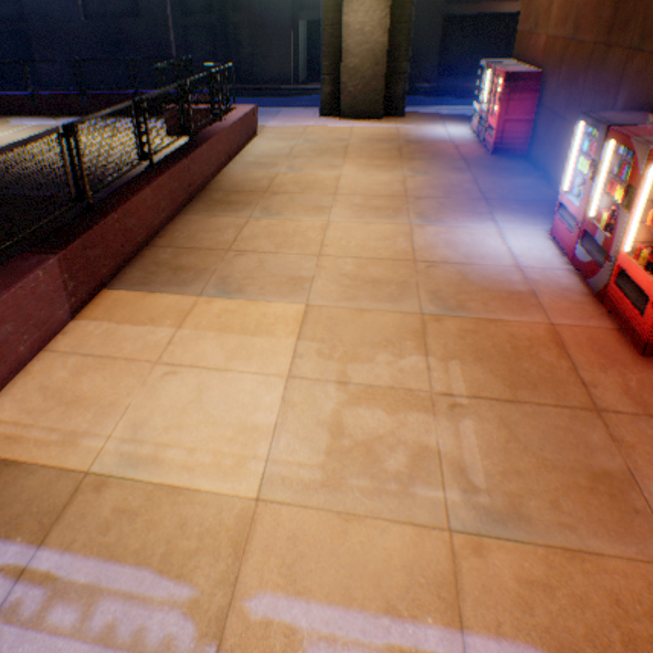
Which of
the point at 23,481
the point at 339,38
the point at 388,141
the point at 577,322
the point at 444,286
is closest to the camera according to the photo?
the point at 23,481

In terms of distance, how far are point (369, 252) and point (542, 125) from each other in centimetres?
667

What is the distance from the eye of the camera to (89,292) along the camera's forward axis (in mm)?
6425

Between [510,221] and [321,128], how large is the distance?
29.1 feet

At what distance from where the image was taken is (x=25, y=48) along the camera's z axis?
30287 millimetres

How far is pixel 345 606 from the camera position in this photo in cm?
355

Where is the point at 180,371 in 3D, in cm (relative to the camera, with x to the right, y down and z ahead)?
(-165, 47, 538)

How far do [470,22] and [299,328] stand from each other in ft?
93.8

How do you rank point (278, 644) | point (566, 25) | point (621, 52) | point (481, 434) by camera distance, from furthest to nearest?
point (566, 25)
point (621, 52)
point (481, 434)
point (278, 644)

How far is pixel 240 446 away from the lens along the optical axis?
4.58 meters

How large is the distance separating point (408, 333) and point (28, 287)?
4478mm

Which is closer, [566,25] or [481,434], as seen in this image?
[481,434]

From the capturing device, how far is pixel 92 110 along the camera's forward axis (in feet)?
59.2

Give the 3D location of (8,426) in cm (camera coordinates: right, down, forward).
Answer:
(-313, 96, 461)

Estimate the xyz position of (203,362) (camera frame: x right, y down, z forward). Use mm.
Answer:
(-1425, 378, 5530)

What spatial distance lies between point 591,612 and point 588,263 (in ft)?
15.8

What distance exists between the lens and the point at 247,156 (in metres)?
12.9

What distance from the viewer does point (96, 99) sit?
17775 mm

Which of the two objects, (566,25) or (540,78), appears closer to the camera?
(566,25)

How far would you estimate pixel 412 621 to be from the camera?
351cm

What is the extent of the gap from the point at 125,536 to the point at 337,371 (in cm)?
261

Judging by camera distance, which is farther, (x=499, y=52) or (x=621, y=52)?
(x=499, y=52)

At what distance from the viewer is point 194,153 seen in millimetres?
9774
